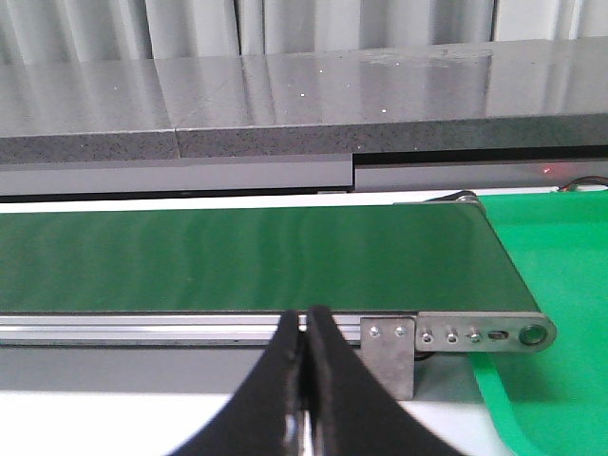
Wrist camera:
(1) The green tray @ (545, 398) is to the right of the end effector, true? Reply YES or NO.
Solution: YES.
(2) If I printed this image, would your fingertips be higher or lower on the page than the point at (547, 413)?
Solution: In the image, the fingertips appear higher than the point at (547, 413).
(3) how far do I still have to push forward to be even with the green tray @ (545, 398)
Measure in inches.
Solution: Along the gripper's pointing direction, the green tray @ (545, 398) lies ahead of the fingertips by 5.9 inches.
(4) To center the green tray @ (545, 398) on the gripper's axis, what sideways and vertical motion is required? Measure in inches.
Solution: The in-plane displacement from the gripper axis to the green tray @ (545, 398) amounts to 6.1 inches to the right and 5.8 inches down.
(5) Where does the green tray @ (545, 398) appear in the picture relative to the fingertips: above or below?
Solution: The green tray @ (545, 398) appears below the fingertips in the picture.
